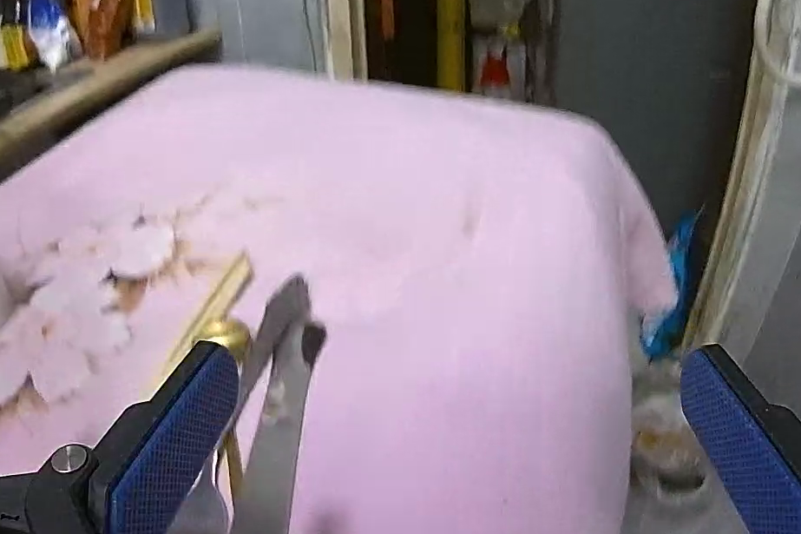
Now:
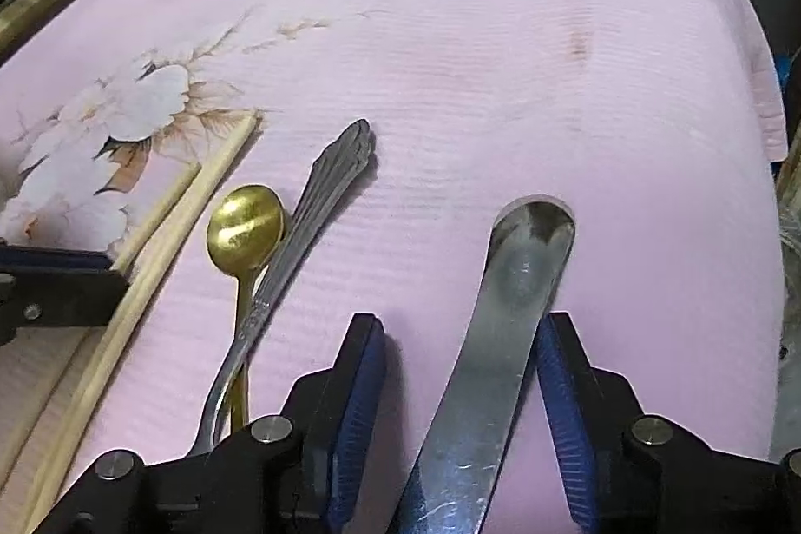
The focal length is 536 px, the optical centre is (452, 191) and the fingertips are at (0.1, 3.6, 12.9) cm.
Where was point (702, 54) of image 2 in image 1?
[563, 226]
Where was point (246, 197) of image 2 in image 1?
[230, 323]
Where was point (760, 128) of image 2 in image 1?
[622, 290]
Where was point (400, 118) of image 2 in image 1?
[336, 276]
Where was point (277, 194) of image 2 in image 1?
[247, 324]
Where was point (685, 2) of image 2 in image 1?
[557, 185]
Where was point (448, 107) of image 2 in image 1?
[371, 269]
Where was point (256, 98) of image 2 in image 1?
[230, 253]
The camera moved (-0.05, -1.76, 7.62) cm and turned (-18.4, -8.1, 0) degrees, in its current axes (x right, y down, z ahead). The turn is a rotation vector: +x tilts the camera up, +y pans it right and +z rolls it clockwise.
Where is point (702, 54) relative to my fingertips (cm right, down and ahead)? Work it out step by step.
In image 1: (563, 226)
Lens distortion: too large to triangulate
Estimated depth ≈ 20.3 cm
Right of the camera ≈ 10.6 cm
Down from the camera ≈ -5.8 cm
From the fingertips = (right, down, depth) − fingertips = (10.6, -5.8, 20.3) − (0.1, 3.6, 12.9) = (10.5, -9.4, 7.4) cm
Between the fingers? no
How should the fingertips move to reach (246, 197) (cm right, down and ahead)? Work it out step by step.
In image 1: (230, 323)
Lens distortion: too large to triangulate
Estimated depth ≈ 15.4 cm
Right of the camera ≈ -6.2 cm
Down from the camera ≈ 0.2 cm
From the fingertips = (right, down, depth) − fingertips = (-6.2, 0.2, 15.4) − (0.1, 3.6, 12.9) = (-6.3, -3.4, 2.5) cm
Between the fingers? no
